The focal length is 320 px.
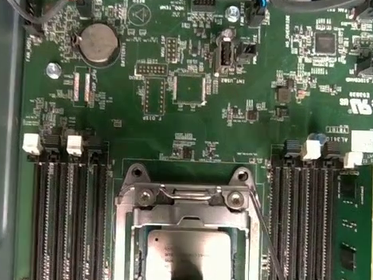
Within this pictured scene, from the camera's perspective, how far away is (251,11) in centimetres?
16.9

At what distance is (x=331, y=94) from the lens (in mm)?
178

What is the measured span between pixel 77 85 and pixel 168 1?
0.07 meters

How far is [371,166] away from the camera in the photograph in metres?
0.14

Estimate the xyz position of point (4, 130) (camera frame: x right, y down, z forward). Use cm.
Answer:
(-9.0, -0.5, 15.0)

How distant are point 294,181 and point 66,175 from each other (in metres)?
0.12

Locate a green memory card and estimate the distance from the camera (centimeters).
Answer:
(353,258), 14.9 centimeters

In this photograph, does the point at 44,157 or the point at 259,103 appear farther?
the point at 259,103

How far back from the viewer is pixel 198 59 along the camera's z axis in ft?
0.57

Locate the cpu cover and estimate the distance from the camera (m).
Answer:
(186,218), 0.159 m

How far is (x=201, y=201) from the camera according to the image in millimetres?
160

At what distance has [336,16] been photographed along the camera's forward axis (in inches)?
7.17

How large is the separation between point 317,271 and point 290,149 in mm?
68

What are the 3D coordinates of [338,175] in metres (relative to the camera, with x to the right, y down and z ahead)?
(0.078, 0.018, 0.165)

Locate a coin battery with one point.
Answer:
(97, 43)

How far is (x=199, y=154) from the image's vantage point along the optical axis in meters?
0.17

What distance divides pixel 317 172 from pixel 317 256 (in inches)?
1.74

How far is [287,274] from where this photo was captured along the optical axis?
0.16 meters
